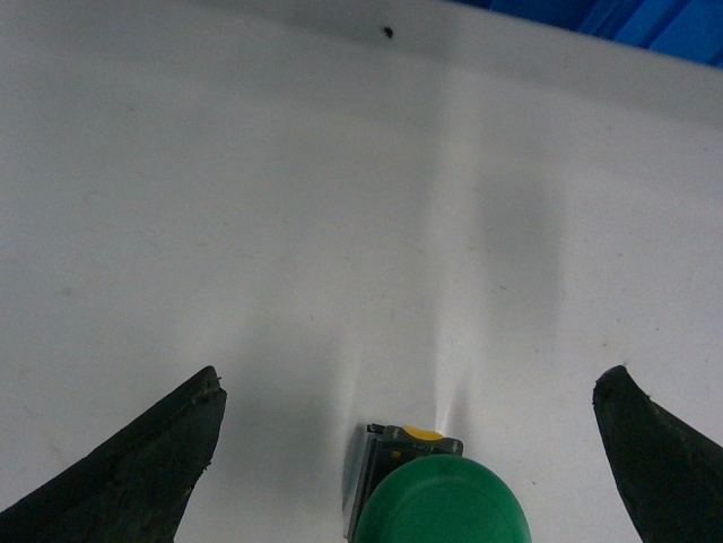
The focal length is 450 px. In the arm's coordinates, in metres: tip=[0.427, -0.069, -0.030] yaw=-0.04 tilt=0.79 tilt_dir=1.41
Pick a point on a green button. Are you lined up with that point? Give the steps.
Green button: at (443, 502)
Spot straight below the gripper: (371, 389)
Gap right in the image ~ 0.005 m
Gap up in the image ~ -0.022 m
Image right, in the arm's axes = (cos(yaw), sin(yaw)) = (cos(-0.04), sin(-0.04)) = (0.999, -0.040)
Image up, in the arm's axes = (-sin(yaw), cos(yaw)) = (0.040, 0.999)
Move = gap right * image right + gap up * image up = 0.005 * (0.999, -0.040) + (-0.022) * (0.040, 0.999) = (0.004, -0.022) m
Target = tip + move = (0.427, -0.069) + (0.004, -0.022) = (0.431, -0.091) m
Distance to move = sqrt(0.004**2 + (-0.022)**2) = 0.022 m
Lined up (within 0.02 m)? 0.022 >= 0.02, so no
